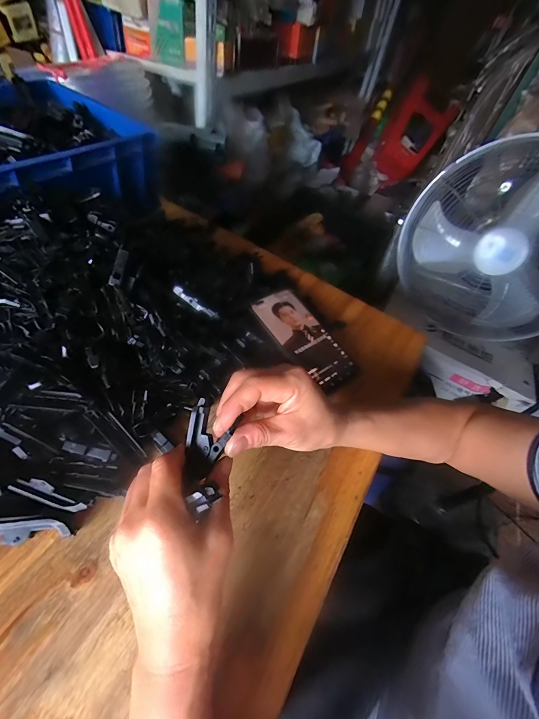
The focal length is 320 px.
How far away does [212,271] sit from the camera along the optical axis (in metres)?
0.447

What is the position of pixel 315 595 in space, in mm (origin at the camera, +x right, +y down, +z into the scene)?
(39, 199, 266)

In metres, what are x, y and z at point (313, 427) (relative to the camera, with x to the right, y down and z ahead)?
(0.035, 0.054, 0.251)

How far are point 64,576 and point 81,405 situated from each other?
13.4cm

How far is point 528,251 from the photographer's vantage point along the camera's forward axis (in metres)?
0.735

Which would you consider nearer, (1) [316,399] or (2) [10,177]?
(1) [316,399]

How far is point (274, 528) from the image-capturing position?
29.3cm

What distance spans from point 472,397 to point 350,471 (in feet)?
2.319

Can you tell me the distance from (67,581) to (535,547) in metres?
0.345

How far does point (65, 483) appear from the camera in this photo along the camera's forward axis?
0.267 metres

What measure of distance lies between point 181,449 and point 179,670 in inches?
4.62

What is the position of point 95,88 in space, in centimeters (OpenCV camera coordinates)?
(-50.9, -79.5, 92.5)

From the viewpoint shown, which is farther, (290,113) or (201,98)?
(290,113)

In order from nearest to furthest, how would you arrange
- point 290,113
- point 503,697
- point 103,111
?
1. point 503,697
2. point 103,111
3. point 290,113

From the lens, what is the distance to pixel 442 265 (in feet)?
2.868

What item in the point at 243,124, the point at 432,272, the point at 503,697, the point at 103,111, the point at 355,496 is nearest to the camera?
the point at 503,697

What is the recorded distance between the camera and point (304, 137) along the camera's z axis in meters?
1.767

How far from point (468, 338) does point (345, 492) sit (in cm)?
72.3

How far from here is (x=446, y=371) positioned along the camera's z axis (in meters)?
0.844

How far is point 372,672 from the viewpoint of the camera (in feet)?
1.123

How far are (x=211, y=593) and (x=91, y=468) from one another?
0.161 metres

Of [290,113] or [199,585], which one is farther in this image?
[290,113]

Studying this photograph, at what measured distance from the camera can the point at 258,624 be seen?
250 mm
